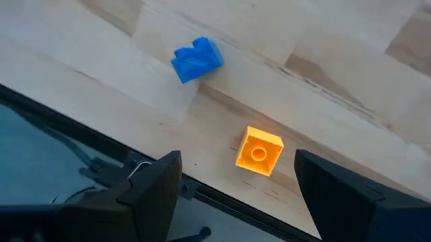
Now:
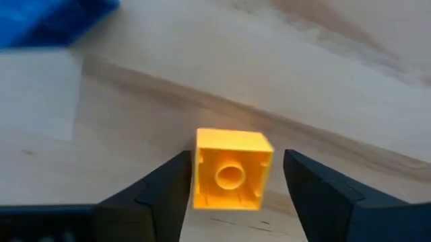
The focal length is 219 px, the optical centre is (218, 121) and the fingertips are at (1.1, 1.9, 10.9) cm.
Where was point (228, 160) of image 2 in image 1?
[260, 145]
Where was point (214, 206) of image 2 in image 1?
[246, 166]
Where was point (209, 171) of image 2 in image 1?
[249, 148]
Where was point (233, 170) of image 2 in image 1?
[261, 151]
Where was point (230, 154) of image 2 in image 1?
[262, 142]
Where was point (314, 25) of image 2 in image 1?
[319, 86]
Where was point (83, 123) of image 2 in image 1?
[190, 114]
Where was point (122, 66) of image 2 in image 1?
[217, 91]
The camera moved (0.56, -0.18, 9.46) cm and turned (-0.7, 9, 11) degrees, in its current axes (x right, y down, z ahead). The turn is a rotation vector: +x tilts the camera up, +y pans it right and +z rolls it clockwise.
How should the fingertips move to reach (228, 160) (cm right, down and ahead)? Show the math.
In image 1: (260, 145)
Lens distortion: small
With the camera's turn undone = (260, 145) rotated by (0.7, -9, -11) degrees = (229, 137)
Disparity in y = 137 - 160 = -23 px
Pixels from centre = 137 - 121 = 16 px
Depth = (focal length * move down - pixels from centre * move ahead) / disparity = (219 * (-0.18) - 16 * 9.46) / (-23) = (-39.42 - 151.36) / (-23) = -190.78 / (-23) = 8.3 cm
Right of the camera = (x - centre x) * depth / focal length = (228 - 218) * 8.3 / 219 = 0.4 cm
Down from the camera = (y - centre y) * depth / focal length = (160 - 121) * 8.3 / 219 = 1.5 cm
Offset = (right, down, depth) - fingertips = (0.4, 1.5, 8.3) - (1.1, 1.9, 10.9) = (-0.7, -0.4, -2.6) cm
Would closing now pinch that exact spot? maybe
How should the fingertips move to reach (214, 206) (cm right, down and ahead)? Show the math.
In image 1: (246, 166)
Lens distortion: small
With the camera's turn undone = (246, 166) rotated by (0.7, -9, -11) degrees = (219, 160)
Disparity in y = 160 - 206 = -46 px
Pixels from centre = 160 - 121 = 39 px
Depth = (focal length * move down - pixels from centre * move ahead) / disparity = (219 * (-0.18) - 39 * 9.46) / (-46) = (-39.42 - 368.94) / (-46) = -408.36 / (-46) = 8.9 cm
Right of the camera = (x - centre x) * depth / focal length = (214 - 218) * 8.9 / 219 = -0.2 cm
Down from the camera = (y - centre y) * depth / focal length = (206 - 121) * 8.9 / 219 = 3.5 cm
Offset = (right, down, depth) - fingertips = (-0.2, 3.5, 8.9) - (1.1, 1.9, 10.9) = (-1.3, 1.6, -2.0) cm
Would closing now pinch that exact spot? yes
